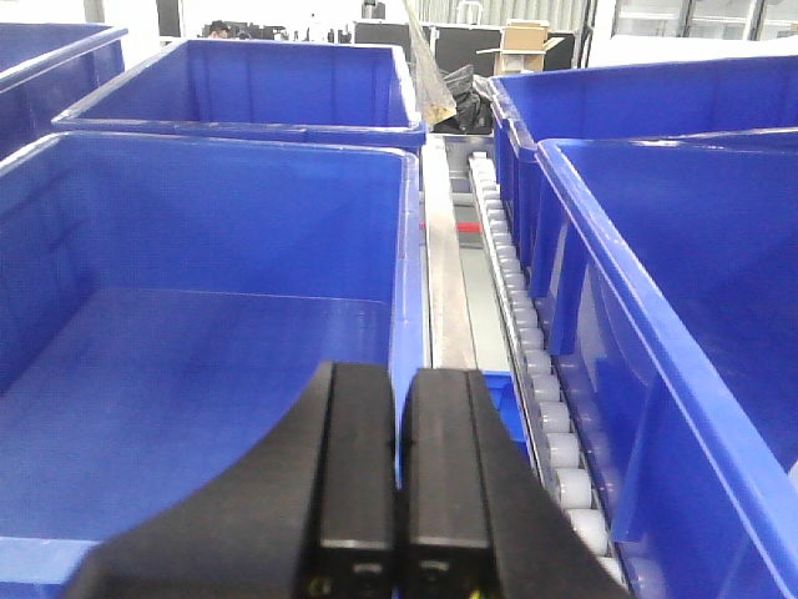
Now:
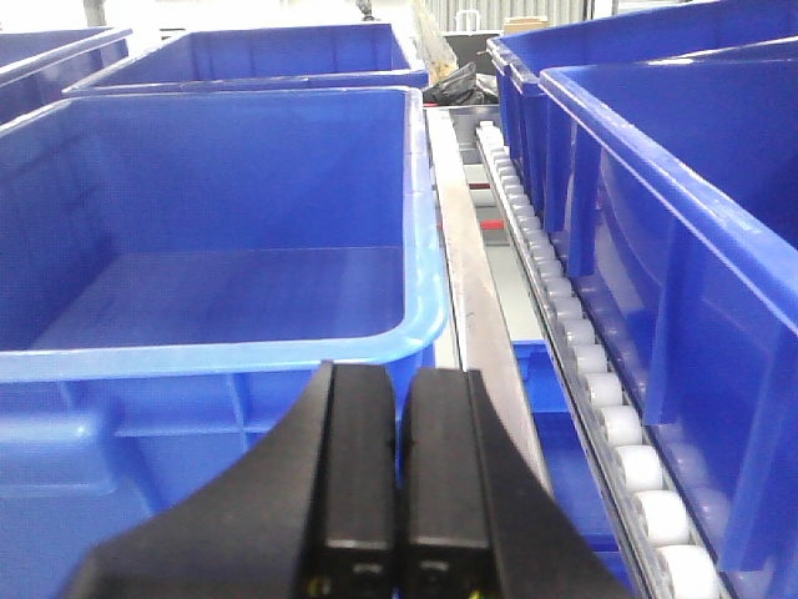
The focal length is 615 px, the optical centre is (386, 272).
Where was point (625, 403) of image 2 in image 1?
[593, 505]
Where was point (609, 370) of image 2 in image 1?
[580, 463]
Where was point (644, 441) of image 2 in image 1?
[608, 552]
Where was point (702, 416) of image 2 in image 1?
[667, 557]
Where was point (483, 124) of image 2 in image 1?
[476, 155]
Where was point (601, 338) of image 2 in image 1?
[575, 424]
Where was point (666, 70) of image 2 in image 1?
[661, 152]
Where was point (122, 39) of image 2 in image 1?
[117, 40]
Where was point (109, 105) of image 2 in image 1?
[99, 144]
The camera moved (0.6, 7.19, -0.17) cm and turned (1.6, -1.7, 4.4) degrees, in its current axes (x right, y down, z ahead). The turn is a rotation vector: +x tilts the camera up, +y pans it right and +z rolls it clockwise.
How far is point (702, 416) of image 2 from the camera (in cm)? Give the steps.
In image 1: (667, 557)
Lens distortion: small
Without the rotation = (667, 557) rotated by (-1.6, 1.7, -4.4) degrees = (716, 559)
Parallax in y = 559 - 416 = 143 px
Pixels from centre = 559 - 272 = 287 px
Depth = (focal length * move down - pixels from centre * move ahead) / parallax = (615 * 7.19 - 287 * (-0.17)) / 143 = (4421.85 - (-48.79)) / 143 = 4470.64 / 143 = 31.3 cm
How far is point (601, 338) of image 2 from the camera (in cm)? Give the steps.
In image 1: (575, 424)
Lens distortion: small
Without the rotation = (575, 424) rotated by (-1.6, 1.7, -4.4) degrees = (609, 428)
Parallax in y = 428 - 338 = 90 px
Pixels from centre = 428 - 272 = 156 px
Depth = (focal length * move down - pixels from centre * move ahead) / parallax = (615 * 7.19 - 156 * (-0.17)) / 90 = (4421.85 - (-26.52)) / 90 = 4448.37 / 90 = 49.4 cm
